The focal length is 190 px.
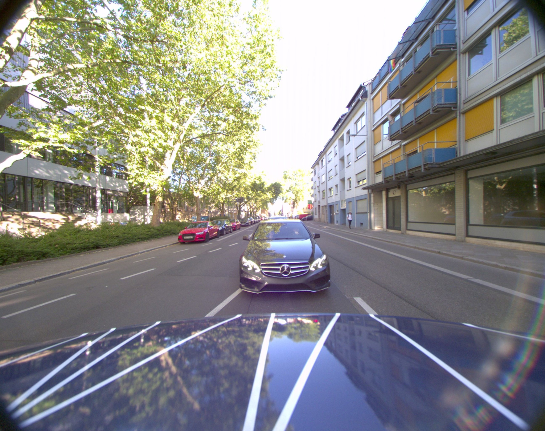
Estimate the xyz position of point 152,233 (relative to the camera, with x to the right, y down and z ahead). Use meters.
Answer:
(-8.53, 1.13, 13.44)

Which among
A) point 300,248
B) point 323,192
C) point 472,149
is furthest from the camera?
point 323,192

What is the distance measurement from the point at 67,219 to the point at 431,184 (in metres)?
25.6

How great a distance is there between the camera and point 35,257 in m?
6.93

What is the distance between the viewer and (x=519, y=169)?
6884 mm

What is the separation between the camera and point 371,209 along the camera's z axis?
690 inches

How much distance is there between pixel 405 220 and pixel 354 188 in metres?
8.85

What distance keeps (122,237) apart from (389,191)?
18454 mm

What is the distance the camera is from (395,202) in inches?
554

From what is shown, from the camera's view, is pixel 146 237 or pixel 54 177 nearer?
pixel 146 237

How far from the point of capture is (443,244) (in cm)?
935

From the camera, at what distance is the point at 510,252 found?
23.3 ft

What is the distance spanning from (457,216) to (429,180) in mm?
2603

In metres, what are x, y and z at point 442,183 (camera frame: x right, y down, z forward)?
(8.90, -1.78, 10.09)

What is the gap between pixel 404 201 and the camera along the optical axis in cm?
1293

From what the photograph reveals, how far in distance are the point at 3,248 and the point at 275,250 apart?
904 centimetres

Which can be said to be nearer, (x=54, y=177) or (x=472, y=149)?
(x=472, y=149)

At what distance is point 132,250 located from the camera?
33.7 ft

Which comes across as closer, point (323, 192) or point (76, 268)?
point (76, 268)

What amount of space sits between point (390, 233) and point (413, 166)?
6.26 m

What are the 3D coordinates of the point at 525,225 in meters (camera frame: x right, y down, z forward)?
(16.73, 0.52, 12.70)

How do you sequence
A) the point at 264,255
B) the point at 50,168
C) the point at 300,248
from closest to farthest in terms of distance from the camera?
the point at 264,255 → the point at 300,248 → the point at 50,168

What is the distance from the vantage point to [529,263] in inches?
227
